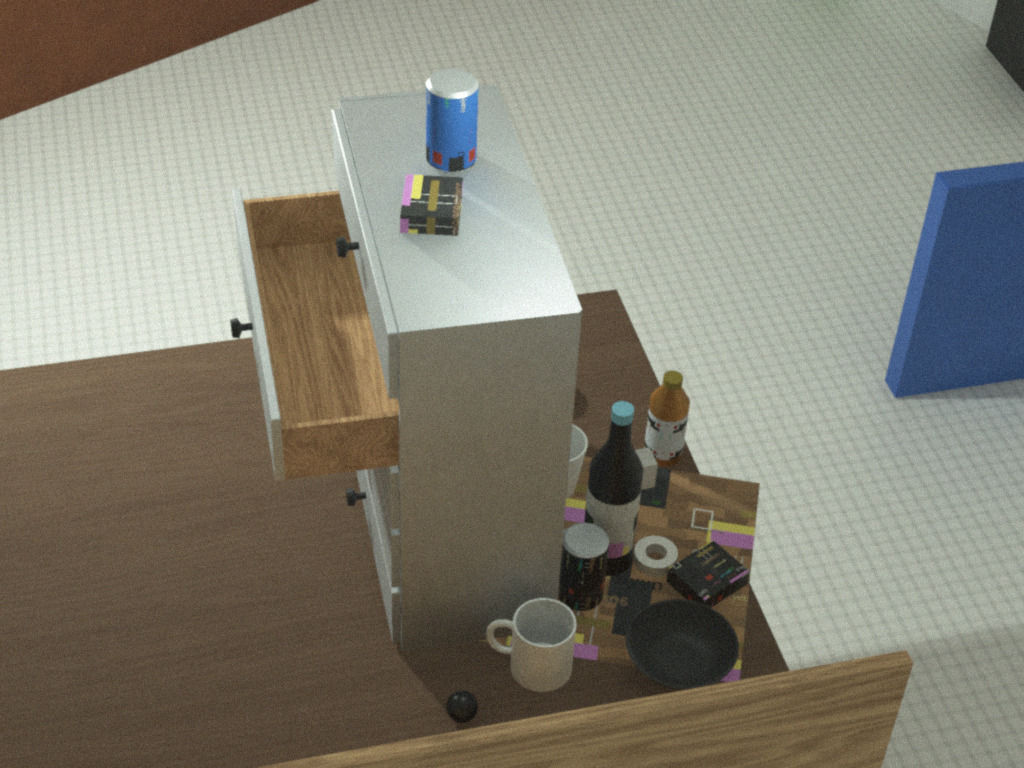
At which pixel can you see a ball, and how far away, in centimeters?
[462, 706], 231.8 centimeters

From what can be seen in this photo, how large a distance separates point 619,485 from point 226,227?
1964 mm

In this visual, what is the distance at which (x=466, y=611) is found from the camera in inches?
94.50

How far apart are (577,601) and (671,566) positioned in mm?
152

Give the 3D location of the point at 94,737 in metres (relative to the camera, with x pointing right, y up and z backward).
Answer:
(-0.552, -0.467, -2.306)

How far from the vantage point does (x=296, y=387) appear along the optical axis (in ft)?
7.521

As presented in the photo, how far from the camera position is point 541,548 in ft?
7.693

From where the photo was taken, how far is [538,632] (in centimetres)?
243.0

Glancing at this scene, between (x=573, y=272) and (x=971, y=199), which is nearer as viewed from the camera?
(x=971, y=199)

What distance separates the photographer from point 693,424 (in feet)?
12.107

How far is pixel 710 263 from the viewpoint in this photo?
4095 mm

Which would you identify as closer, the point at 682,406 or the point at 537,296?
the point at 537,296

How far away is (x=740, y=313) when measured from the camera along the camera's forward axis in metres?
3.965

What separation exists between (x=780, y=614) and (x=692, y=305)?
913 mm

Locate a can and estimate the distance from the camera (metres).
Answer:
(451, 120), 2.207 metres

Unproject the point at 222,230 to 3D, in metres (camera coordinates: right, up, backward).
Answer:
(-0.683, 0.362, -4.118)

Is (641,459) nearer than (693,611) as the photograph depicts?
No

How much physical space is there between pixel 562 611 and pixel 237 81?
101.86 inches

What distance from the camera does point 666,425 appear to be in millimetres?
2658
